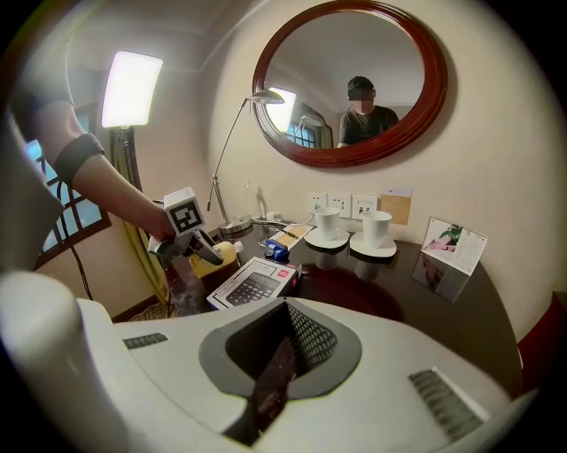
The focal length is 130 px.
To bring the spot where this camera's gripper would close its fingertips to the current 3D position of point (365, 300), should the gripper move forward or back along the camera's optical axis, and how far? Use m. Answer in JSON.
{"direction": "forward", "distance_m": 0.109}

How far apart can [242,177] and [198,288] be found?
69.6cm

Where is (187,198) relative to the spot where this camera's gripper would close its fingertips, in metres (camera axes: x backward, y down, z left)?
(-0.115, -0.109, 0.178)

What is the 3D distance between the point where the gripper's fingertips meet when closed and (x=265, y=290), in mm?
146

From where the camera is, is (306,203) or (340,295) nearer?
(340,295)

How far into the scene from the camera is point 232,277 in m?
0.27

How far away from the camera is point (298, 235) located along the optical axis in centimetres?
50.4

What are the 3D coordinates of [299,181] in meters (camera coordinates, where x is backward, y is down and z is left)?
(-0.563, -0.201, -0.065)

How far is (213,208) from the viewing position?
1.19 meters

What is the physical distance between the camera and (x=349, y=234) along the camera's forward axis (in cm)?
43.4

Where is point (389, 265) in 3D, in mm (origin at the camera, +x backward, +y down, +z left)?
(-282, 96, -267)

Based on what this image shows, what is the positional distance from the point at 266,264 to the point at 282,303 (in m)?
0.21

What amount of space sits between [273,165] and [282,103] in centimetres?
28.8

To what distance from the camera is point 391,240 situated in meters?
0.36

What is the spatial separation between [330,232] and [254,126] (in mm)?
650

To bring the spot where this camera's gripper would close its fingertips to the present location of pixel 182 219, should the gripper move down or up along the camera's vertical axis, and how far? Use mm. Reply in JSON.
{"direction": "up", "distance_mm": 69}

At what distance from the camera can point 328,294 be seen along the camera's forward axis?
24.8 cm

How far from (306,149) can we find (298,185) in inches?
6.12

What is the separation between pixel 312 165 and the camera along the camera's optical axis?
19.01 inches

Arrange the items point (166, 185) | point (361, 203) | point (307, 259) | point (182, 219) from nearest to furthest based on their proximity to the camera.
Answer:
point (182, 219), point (307, 259), point (361, 203), point (166, 185)

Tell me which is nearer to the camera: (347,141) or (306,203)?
(347,141)

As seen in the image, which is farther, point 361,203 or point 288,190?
point 288,190

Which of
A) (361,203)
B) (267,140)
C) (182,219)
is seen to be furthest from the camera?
(267,140)

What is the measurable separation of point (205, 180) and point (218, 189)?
0.64 metres

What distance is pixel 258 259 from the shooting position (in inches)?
12.75

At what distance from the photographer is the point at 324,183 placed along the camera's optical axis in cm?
49.5

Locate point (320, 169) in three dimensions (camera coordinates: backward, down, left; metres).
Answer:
(-0.486, -0.228, -0.140)
